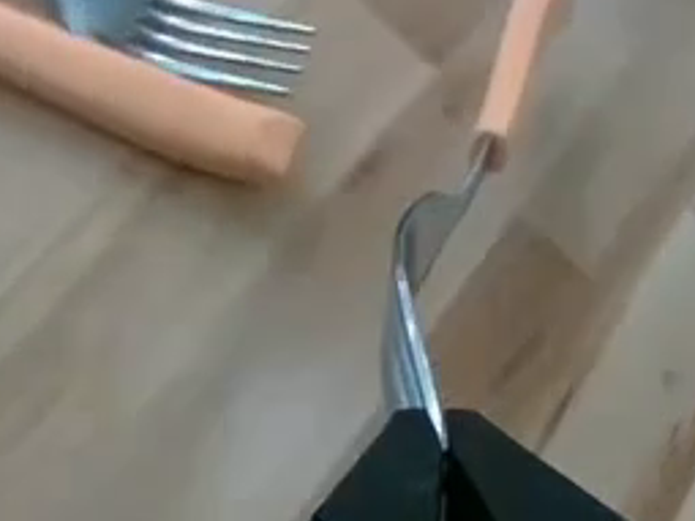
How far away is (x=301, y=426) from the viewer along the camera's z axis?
0.671 feet

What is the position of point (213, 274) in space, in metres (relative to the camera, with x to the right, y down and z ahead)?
(-0.032, 0.003, 0.210)

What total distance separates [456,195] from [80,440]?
116mm

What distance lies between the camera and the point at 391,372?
8.53 inches

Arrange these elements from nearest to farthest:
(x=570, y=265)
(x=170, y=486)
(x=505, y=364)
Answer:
(x=170, y=486), (x=505, y=364), (x=570, y=265)

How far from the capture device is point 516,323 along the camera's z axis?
0.24 m

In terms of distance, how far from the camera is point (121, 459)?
0.611 ft

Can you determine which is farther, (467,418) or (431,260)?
(431,260)

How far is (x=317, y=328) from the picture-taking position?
0.705 feet

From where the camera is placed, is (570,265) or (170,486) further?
(570,265)

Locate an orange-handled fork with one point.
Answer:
(513, 61)

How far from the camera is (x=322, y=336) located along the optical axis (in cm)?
21.5

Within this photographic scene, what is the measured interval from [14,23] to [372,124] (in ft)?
0.30

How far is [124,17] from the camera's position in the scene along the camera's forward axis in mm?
223

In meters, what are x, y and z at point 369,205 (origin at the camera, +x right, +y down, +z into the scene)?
(0.006, -0.014, 0.233)

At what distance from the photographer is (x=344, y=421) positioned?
0.21m

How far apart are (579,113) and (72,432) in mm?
179
